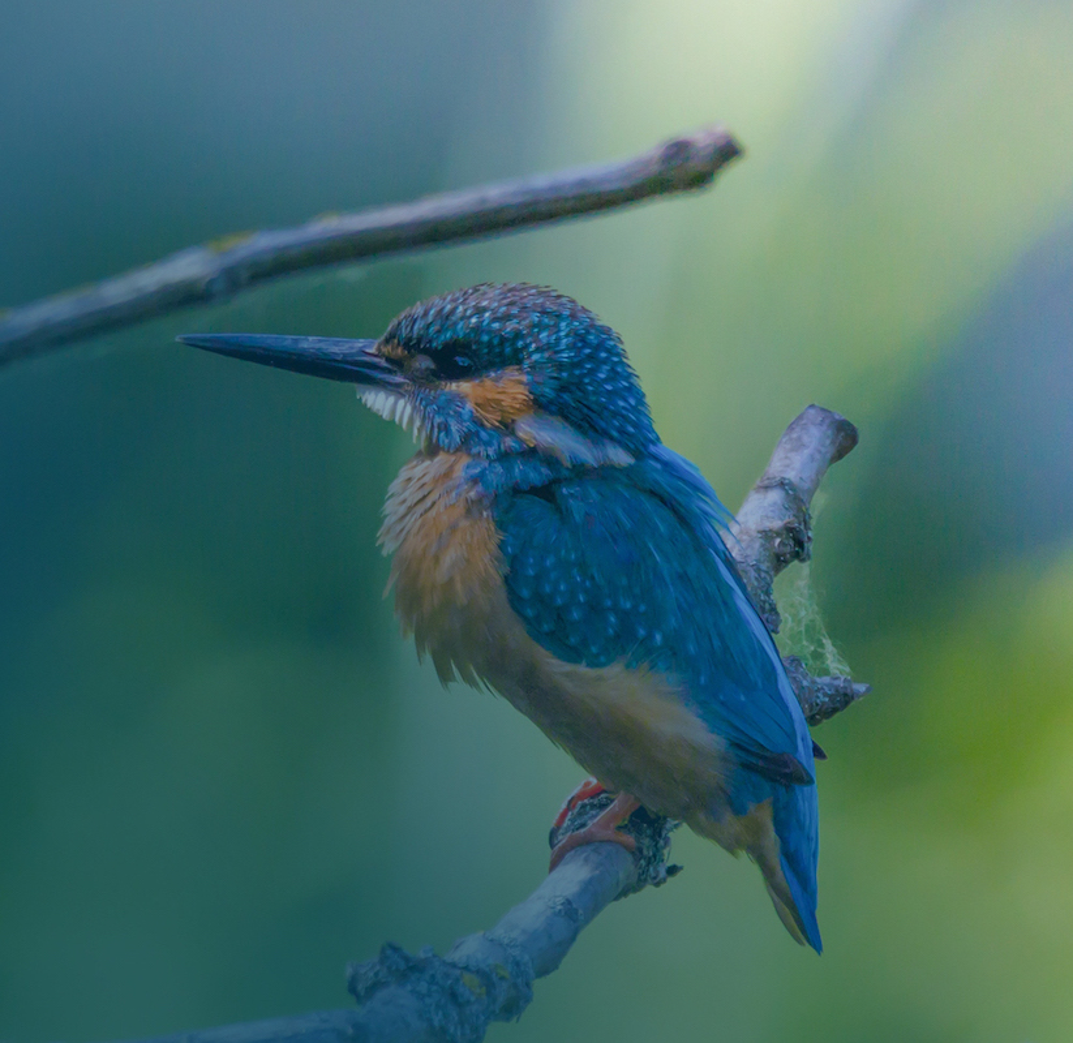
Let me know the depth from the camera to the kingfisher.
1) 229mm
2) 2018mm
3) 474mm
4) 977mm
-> 1
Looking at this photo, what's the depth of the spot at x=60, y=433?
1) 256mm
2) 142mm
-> 1
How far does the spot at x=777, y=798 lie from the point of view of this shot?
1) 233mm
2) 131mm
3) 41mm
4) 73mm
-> 1
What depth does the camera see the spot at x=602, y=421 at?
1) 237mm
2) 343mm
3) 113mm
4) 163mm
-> 1
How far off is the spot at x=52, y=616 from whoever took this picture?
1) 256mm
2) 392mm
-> 1
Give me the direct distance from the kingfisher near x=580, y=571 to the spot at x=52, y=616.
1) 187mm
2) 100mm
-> 2
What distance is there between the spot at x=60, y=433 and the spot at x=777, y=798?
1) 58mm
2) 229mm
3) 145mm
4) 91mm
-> 3
